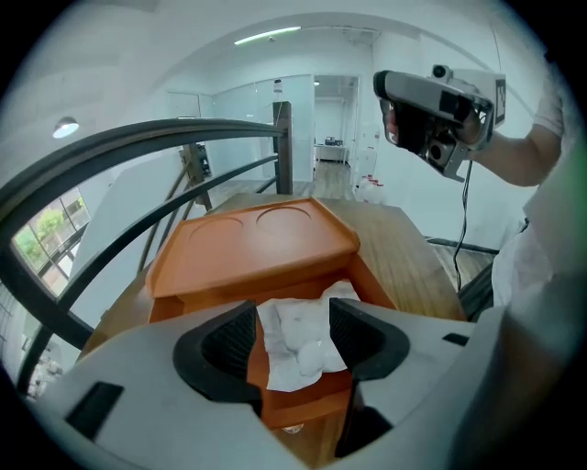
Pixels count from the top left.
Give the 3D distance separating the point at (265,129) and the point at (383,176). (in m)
~1.84 m

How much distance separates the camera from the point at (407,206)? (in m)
~1.40 m

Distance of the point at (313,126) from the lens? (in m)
~3.07 m

